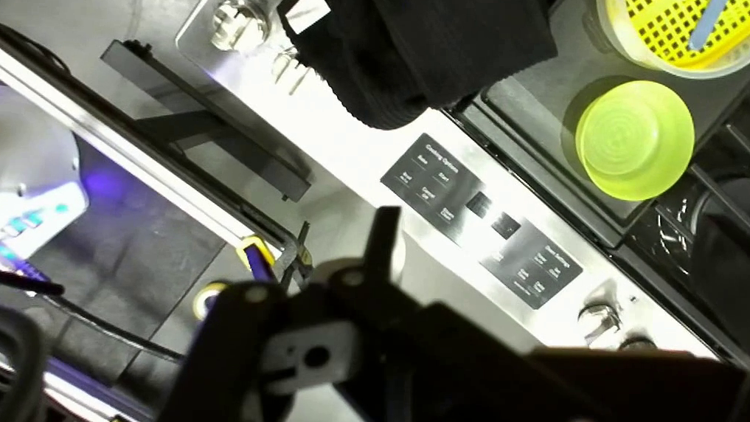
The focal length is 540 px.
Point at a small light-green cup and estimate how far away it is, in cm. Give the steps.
Position in the image: (635, 141)
Edges: (586, 172), (688, 109)
Apparent size = √((688 − 586)² + (172 − 109)²) = 120 px
Physical size ≈ 12.2 cm
Distance = focal length × physical size ÷ apparent size = 540 × 12.2 ÷ 120 = 54.9 cm
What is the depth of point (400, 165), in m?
0.582
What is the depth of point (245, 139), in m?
1.461
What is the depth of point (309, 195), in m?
1.512
